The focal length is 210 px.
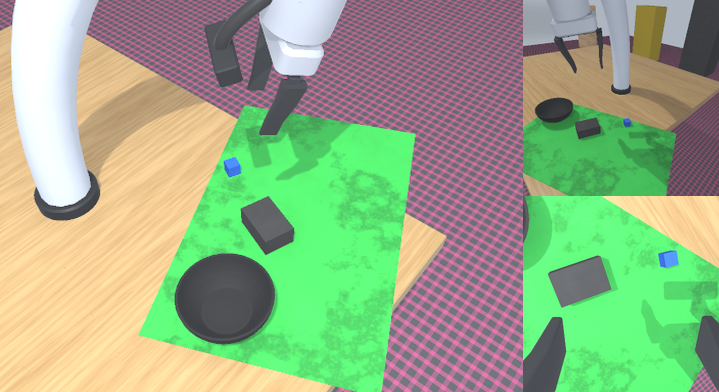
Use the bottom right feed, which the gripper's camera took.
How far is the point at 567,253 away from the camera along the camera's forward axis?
0.906 feet

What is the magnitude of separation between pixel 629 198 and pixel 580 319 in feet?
0.58

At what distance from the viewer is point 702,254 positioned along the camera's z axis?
12.73 inches

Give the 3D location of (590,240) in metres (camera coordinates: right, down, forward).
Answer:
(-0.040, -0.071, 0.280)

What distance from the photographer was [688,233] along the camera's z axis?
311 millimetres

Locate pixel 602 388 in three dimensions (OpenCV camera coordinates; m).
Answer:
(-0.029, 0.147, 0.329)

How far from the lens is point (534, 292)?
0.28m

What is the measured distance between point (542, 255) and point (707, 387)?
58.02 inches

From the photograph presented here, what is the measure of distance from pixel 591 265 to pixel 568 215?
73 millimetres

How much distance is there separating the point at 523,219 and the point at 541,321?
0.431 feet

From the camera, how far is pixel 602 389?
330mm

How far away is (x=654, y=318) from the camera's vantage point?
0.33m

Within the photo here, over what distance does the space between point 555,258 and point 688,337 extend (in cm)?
23.9

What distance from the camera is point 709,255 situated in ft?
1.07

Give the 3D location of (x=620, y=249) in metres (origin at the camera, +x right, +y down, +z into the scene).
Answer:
(0.000, -0.061, 0.292)

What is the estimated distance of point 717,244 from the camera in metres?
0.33

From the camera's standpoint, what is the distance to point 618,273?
29.8 cm
